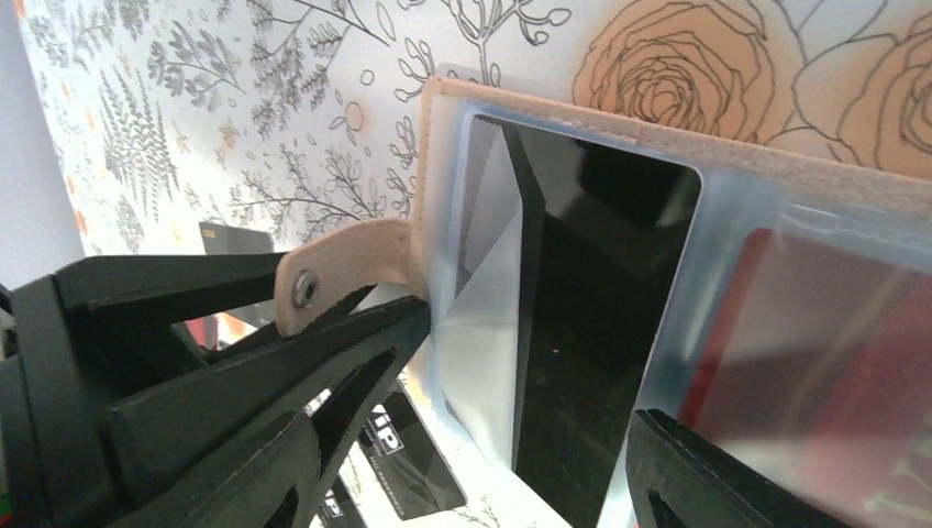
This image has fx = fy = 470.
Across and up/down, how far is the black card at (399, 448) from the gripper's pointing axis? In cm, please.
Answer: You'd move 3 centimetres left and 7 centimetres down.
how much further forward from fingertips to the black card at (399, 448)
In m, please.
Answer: The black card at (399, 448): 0.06 metres.
